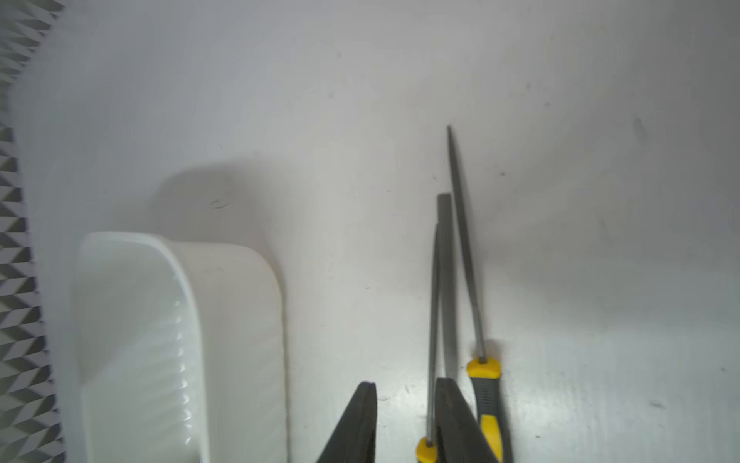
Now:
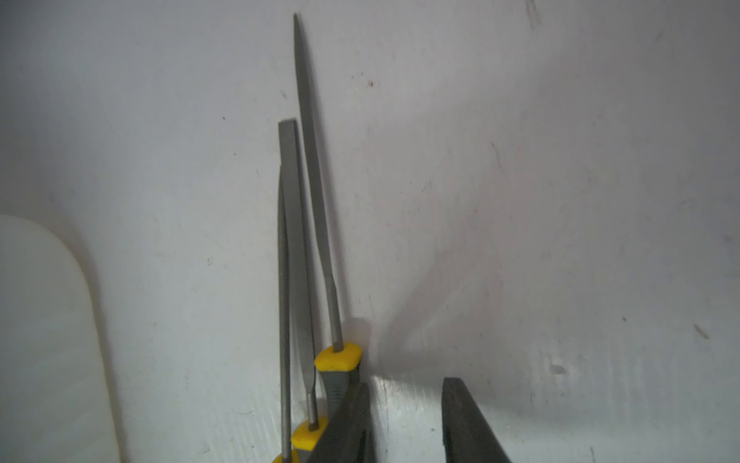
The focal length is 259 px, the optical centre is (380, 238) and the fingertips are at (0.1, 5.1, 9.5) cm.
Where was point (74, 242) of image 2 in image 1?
[274, 264]
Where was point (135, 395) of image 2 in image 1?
[300, 374]
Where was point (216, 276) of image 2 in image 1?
[374, 296]
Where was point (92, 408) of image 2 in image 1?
[274, 382]
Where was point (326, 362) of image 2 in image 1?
[477, 370]
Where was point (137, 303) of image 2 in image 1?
[310, 309]
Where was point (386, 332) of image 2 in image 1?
[518, 353]
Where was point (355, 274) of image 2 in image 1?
[494, 305]
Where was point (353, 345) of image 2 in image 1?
[493, 360]
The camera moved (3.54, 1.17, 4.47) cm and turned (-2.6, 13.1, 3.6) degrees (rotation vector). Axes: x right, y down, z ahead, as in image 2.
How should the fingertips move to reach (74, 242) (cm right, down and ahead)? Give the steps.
Same point in image 1: (274, 264)
Lens distortion: small
With the camera's turn undone = (274, 264) rotated by (2.6, -13.1, -3.6) degrees = (199, 264)
Disparity in x = 199 - 74 = 125 px
Pixels from centre = 199 - 380 = -181 px
Depth = (focal length · move right - pixels from centre · move ahead) / disparity = (259 · 3.54 - (-181) · 4.47) / 125 = (916.86 - (-809.07)) / 125 = 1725.93 / 125 = 13.8 cm
Right of the camera = (x - centre x) · depth / focal length = (74 - 380) · 13.8 / 259 = -16.3 cm
Down from the camera = (y - centre y) · depth / focal length = (242 - 238) · 13.8 / 259 = 0.2 cm
From the fingertips = (right, down, depth) - fingertips = (-16.3, 0.2, 13.8) - (0.1, 5.1, 9.5) = (-16.4, -4.9, 4.3) cm
Would closing now pinch that exact spot? no
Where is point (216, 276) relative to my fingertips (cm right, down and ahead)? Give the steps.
Same point in image 1: (374, 296)
Lens distortion: small
With the camera's turn undone = (374, 296) rotated by (2.6, -13.1, -3.6) degrees = (317, 287)
Disparity in x = 317 - 216 = 101 px
Pixels from centre = 317 - 380 = -63 px
Depth = (focal length · move right - pixels from centre · move ahead) / disparity = (259 · 3.54 - (-63) · 4.47) / 101 = (916.86 - (-281.61)) / 101 = 1198.47 / 101 = 11.9 cm
Right of the camera ≈ -7.6 cm
Down from the camera ≈ 1.6 cm
From the fingertips = (right, down, depth) - fingertips = (-7.6, 1.6, 11.9) - (0.1, 5.1, 9.5) = (-7.7, -3.5, 2.4) cm
Would closing now pinch that exact spot? no
